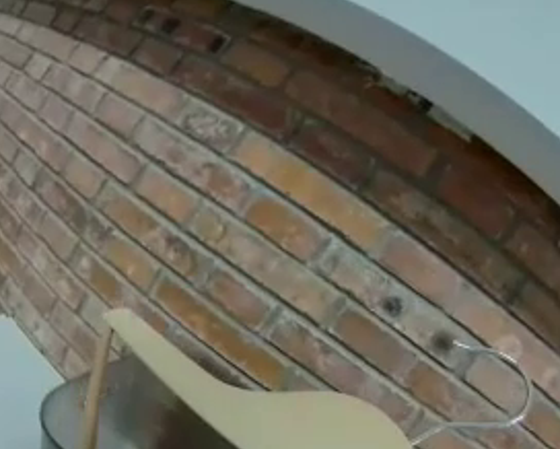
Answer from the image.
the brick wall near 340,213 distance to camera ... 41.1 centimetres
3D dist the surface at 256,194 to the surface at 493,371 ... 40.6 centimetres
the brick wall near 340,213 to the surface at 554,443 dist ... 47.2 centimetres
